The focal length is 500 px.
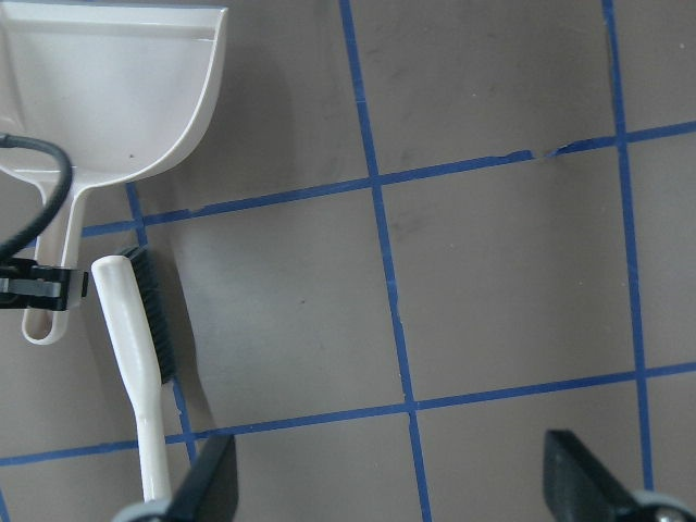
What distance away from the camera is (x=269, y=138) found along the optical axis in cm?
49.1

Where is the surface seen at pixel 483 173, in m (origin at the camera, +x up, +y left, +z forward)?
(0.082, -0.125, 0.488)

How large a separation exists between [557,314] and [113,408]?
482mm

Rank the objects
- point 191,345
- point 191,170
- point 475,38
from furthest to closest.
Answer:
point 191,345
point 191,170
point 475,38

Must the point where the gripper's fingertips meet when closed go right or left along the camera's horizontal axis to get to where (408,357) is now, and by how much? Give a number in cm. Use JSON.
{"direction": "right", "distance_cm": 4.5}

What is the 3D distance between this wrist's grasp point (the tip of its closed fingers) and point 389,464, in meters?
0.418

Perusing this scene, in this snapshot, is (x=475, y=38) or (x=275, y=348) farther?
(x=275, y=348)

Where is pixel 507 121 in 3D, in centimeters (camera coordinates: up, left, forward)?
(13.0, -14.6, 47.8)

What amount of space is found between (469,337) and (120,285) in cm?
34.2

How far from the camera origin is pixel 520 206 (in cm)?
49.2

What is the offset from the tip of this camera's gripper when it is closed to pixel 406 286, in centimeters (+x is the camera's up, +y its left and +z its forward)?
(3.1, -4.2, 35.1)

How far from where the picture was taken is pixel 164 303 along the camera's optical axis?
525 millimetres

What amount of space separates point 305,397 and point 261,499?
13.2cm

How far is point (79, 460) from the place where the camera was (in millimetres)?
561

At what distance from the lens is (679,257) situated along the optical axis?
0.493m

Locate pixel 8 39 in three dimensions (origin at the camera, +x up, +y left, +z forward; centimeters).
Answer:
(20.8, 33.1, 47.5)

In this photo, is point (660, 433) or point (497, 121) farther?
point (660, 433)

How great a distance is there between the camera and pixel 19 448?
56.2 cm

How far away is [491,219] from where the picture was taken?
1.623 feet

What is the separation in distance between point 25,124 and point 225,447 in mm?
495

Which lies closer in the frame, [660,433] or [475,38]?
[475,38]

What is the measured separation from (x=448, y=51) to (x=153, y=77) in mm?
282

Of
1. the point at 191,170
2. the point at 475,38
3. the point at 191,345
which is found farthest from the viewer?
the point at 191,345

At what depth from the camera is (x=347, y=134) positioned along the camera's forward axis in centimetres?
48.7

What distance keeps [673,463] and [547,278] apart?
0.246 m

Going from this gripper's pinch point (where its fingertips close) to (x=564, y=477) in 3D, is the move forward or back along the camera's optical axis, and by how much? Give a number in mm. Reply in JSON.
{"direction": "back", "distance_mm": 29}

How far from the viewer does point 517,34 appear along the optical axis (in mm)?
465
